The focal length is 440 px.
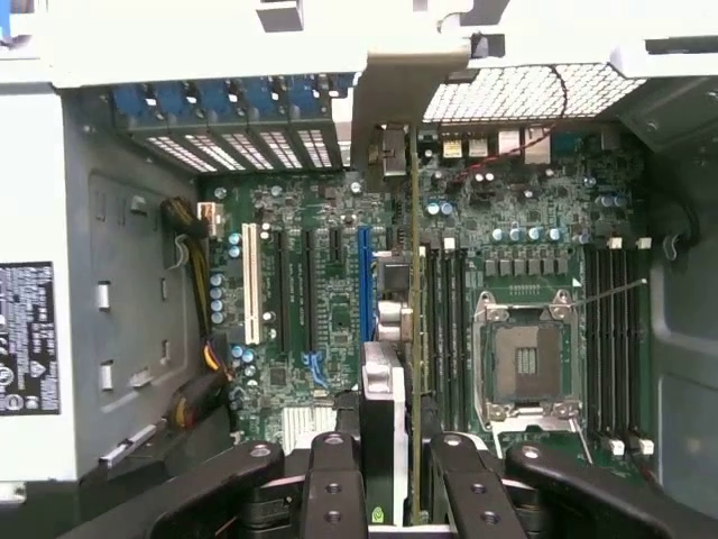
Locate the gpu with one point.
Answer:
(414, 338)

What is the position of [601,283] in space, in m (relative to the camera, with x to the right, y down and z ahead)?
(0.174, 0.006, 0.313)

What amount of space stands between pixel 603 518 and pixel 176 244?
0.261m

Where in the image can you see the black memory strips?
[449, 327]

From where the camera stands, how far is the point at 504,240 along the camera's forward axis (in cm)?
31.9

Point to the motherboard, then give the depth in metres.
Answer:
(338, 316), 0.323 metres

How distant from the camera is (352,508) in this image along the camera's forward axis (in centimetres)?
7.7

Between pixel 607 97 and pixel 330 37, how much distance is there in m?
0.168

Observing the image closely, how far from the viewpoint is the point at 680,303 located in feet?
0.957

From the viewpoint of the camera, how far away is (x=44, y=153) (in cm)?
18.2

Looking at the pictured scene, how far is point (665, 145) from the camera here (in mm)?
259

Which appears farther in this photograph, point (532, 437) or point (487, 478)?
point (532, 437)

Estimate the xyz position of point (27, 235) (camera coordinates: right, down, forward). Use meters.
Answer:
(-0.138, -0.017, 0.183)

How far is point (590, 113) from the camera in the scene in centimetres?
27.3

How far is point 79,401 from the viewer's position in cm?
18.8

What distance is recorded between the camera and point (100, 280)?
20.6cm

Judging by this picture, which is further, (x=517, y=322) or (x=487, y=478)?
(x=517, y=322)

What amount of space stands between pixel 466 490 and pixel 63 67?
0.209m

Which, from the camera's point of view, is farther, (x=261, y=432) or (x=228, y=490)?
(x=261, y=432)

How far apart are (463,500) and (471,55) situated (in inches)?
6.30
